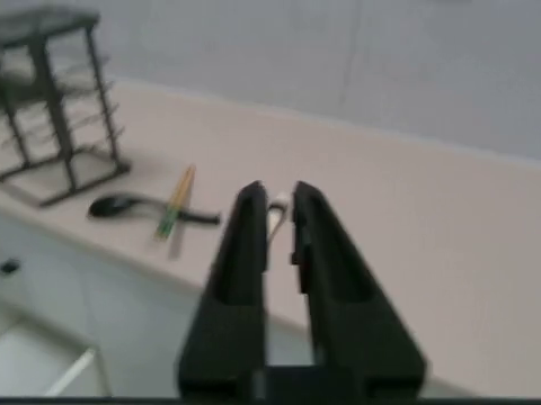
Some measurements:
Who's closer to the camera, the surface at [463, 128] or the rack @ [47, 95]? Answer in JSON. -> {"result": "rack @ [47, 95]"}
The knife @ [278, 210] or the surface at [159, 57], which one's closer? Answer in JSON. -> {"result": "knife @ [278, 210]"}
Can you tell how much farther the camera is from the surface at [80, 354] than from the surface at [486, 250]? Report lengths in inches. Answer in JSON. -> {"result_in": 9}
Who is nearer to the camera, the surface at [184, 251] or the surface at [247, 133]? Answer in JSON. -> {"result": "surface at [184, 251]"}
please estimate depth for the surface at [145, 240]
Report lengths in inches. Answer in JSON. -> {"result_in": 16}
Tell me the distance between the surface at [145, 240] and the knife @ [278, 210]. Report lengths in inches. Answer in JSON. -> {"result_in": 7}
